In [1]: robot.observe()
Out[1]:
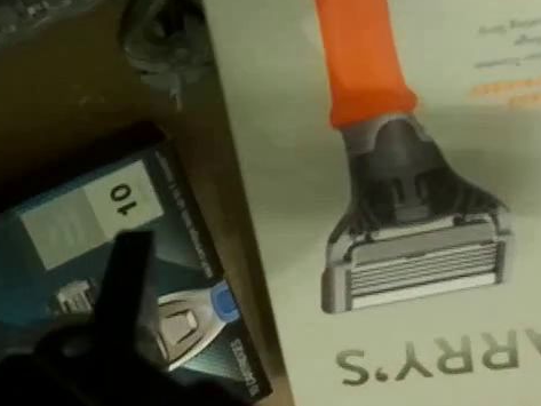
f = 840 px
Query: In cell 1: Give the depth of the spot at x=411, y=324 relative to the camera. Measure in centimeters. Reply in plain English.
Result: Estimated at 24.3 cm.
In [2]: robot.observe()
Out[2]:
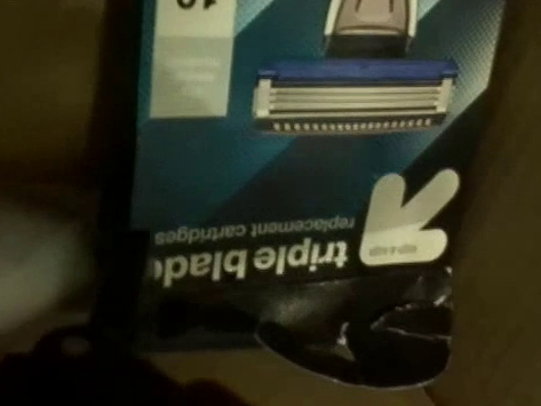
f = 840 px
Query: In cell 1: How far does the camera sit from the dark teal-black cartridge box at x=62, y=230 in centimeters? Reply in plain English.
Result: The camera is 23.3 cm from the dark teal-black cartridge box at x=62, y=230.
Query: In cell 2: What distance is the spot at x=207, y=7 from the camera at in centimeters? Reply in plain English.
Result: Its depth is about 17.7 cm.
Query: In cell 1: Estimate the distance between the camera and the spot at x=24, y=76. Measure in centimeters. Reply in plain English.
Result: Around 24.3 cm.
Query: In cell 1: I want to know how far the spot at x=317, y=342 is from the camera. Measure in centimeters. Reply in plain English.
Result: Approximately 24.7 cm.
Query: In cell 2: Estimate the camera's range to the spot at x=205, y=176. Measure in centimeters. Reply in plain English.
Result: 19.9 cm.
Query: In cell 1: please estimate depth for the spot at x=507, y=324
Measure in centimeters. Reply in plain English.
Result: It's roughly 24.3 cm from the lens.
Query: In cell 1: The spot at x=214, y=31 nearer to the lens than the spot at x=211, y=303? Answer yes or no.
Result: Yes
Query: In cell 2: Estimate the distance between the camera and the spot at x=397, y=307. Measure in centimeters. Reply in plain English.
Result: About 24.4 cm.
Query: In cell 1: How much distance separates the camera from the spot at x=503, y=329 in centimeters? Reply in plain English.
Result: The spot at x=503, y=329 sits about 24.3 cm away.
